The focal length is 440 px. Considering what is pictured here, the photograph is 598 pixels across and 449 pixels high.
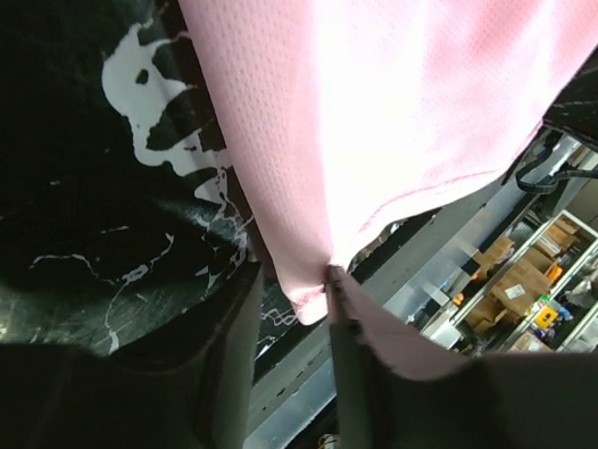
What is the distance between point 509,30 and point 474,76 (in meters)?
0.016

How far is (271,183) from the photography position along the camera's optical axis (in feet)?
0.344

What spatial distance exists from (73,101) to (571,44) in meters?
0.156

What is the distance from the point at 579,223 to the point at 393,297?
150.12 inches

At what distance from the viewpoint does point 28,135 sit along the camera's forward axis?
0.207ft

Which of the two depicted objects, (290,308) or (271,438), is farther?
(271,438)

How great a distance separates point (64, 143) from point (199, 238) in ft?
0.167

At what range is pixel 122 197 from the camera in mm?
85

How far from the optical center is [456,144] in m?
0.161

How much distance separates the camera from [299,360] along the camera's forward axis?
1.022ft

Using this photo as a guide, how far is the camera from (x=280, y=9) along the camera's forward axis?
70 mm

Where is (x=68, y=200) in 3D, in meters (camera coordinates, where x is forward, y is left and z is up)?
(0.076, 0.040, 0.004)

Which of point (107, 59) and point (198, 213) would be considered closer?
point (107, 59)

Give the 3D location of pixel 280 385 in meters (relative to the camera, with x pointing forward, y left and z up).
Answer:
(0.320, 0.014, -0.115)

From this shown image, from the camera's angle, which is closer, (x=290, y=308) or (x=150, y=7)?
(x=150, y=7)

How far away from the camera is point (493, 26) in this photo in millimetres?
126

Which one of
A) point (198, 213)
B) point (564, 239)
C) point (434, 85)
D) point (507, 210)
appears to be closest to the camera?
point (198, 213)

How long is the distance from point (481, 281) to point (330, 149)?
3.765 m

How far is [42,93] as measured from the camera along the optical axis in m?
0.060

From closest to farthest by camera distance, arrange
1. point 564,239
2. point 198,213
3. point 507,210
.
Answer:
point 198,213
point 507,210
point 564,239

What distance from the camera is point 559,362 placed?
1.41 inches

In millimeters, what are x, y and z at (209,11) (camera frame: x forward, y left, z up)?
(65, 13, 32)

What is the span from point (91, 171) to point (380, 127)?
3.17 inches
